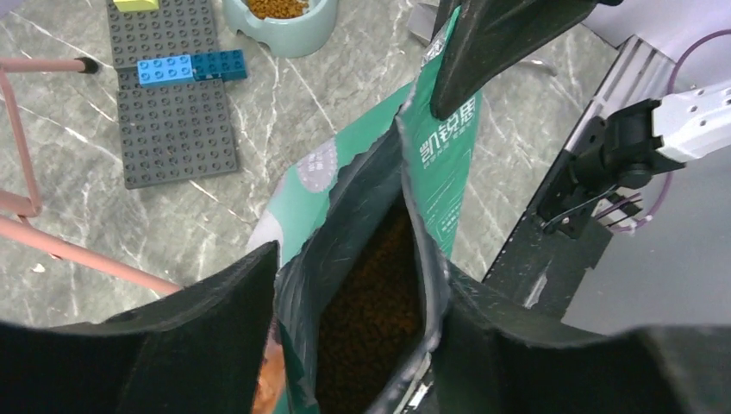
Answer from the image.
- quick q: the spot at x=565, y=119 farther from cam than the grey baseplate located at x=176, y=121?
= yes
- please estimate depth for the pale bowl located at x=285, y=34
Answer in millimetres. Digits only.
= 491
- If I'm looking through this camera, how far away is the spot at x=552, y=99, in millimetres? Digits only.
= 579
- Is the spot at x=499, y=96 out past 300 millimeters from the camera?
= yes
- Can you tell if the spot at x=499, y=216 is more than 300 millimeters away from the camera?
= yes
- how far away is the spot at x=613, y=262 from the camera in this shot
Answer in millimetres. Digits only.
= 525
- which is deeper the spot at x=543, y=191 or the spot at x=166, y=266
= spot at x=543, y=191
